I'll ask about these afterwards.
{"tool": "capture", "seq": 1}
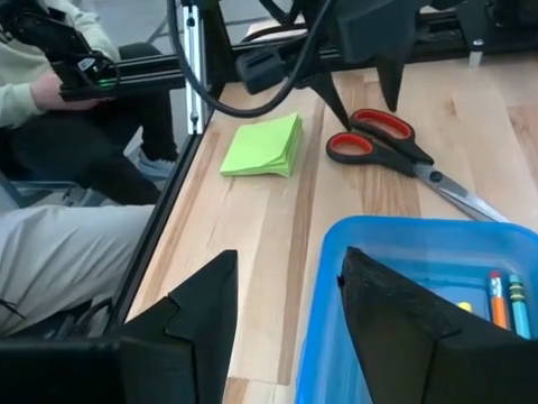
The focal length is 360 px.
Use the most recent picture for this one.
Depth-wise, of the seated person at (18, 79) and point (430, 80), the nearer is point (430, 80).
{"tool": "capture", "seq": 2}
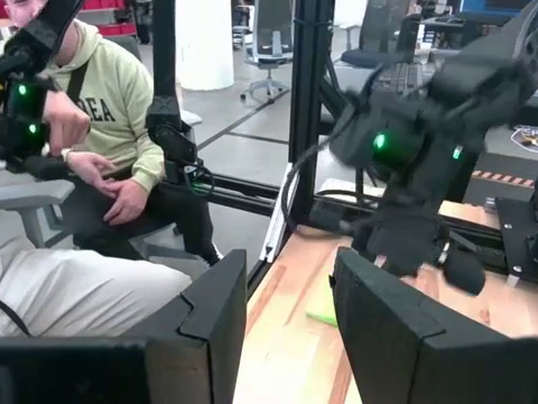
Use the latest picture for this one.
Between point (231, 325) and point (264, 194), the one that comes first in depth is point (231, 325).
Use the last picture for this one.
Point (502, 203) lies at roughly 25 inches from the camera.
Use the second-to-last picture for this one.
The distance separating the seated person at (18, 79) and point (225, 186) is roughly 38 inches.
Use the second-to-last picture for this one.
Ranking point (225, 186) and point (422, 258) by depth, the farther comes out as point (225, 186).
